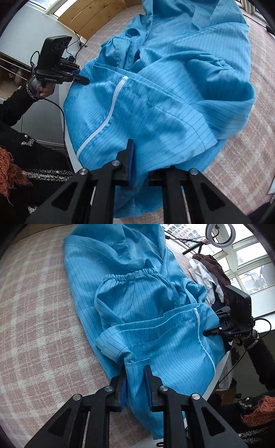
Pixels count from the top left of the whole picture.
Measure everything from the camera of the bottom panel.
Along the viewing direction, how far away is the blue garment at 146,320?
About 0.115 m
What is the depth value of pixel 80,313?
About 0.097 m
How far from the camera would you say pixel 177,271 is?
About 0.188 m
i need the depth for pixel 198,320
About 0.160 m
camera to pixel 195,336 distance pls
About 0.157 m
Let me know the depth of pixel 184,284.
About 0.175 m
